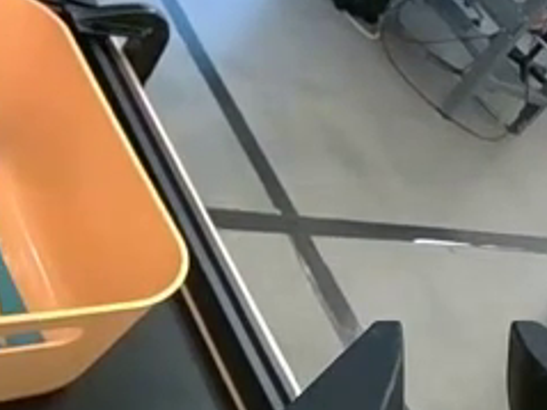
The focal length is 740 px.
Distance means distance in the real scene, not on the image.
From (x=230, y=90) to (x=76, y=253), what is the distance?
6.775 ft

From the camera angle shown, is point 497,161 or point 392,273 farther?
point 497,161

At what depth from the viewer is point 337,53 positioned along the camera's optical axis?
3.08 meters

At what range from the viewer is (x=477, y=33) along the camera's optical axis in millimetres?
3516

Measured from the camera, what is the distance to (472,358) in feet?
6.64

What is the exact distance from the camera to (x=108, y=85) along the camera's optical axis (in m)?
0.51

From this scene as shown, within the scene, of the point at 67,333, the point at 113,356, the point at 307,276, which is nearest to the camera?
the point at 67,333

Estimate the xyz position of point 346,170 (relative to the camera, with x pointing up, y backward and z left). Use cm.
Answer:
(11.1, -242.4, -24.5)

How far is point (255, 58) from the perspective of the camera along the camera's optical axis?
2661 mm

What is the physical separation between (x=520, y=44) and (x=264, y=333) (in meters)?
3.38

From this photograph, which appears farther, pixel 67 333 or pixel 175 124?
pixel 175 124

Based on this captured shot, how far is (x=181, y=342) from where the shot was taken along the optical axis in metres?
0.40

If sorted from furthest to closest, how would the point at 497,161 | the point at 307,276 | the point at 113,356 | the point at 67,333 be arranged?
the point at 497,161 > the point at 307,276 > the point at 113,356 > the point at 67,333

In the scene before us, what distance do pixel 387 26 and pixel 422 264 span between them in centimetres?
168.8

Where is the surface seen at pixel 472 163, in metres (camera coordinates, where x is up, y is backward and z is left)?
(0.171, -2.985, -0.821)

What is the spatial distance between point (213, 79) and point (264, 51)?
1.324 ft

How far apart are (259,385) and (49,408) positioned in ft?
0.33

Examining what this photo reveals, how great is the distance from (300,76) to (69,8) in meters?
2.25

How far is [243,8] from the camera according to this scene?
2.90 m

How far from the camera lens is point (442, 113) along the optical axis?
3.21 m

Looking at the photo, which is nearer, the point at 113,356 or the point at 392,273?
the point at 113,356

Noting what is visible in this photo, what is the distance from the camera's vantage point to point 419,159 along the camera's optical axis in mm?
2775

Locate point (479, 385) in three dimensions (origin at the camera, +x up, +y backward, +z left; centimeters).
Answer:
(-49.1, -195.1, -56.0)
